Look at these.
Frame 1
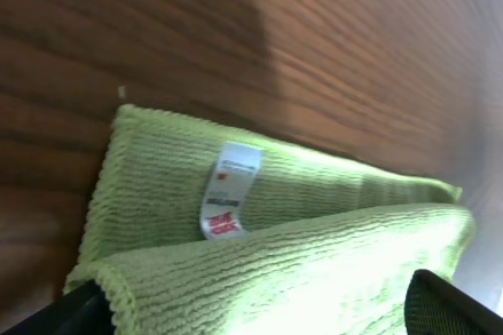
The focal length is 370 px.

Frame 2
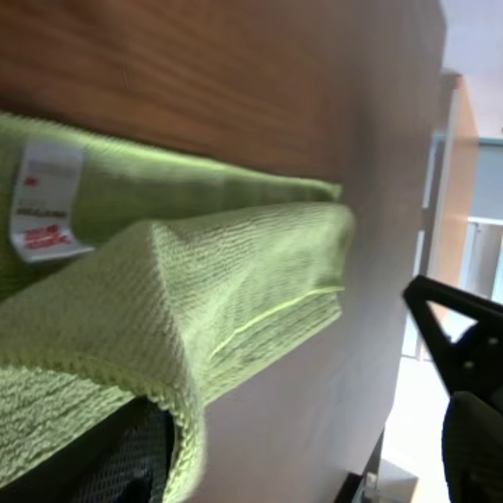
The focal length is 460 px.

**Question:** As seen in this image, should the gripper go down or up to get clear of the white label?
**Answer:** Down.

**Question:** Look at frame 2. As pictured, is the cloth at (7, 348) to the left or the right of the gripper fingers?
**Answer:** Left.

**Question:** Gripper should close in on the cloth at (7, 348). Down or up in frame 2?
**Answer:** Up.

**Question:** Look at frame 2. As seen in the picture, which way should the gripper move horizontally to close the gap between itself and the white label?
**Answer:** Left.

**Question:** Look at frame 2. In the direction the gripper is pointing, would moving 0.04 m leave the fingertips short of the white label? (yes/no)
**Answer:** Yes.

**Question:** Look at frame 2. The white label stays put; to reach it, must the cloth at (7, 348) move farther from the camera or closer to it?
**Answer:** Farther.

